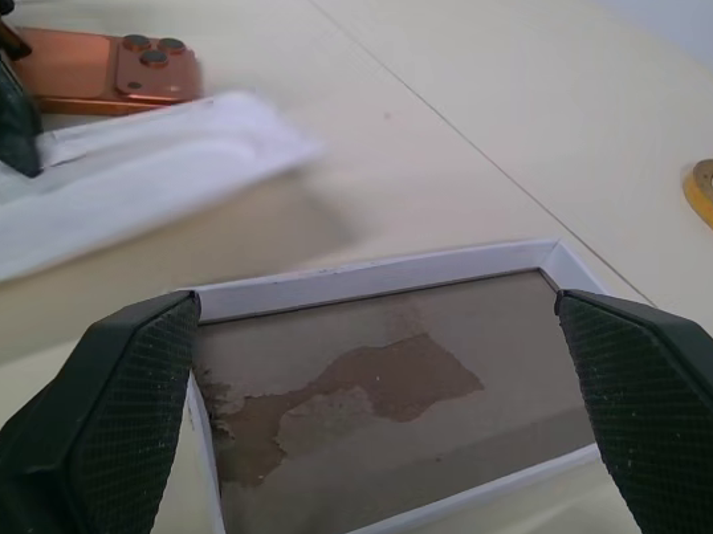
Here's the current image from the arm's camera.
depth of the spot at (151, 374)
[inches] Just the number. 2.9
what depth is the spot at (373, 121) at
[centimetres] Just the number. 33.4
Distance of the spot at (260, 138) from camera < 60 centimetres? yes
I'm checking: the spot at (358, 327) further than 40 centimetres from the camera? no
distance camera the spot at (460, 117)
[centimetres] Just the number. 36.4
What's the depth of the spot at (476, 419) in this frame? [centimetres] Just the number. 19.2
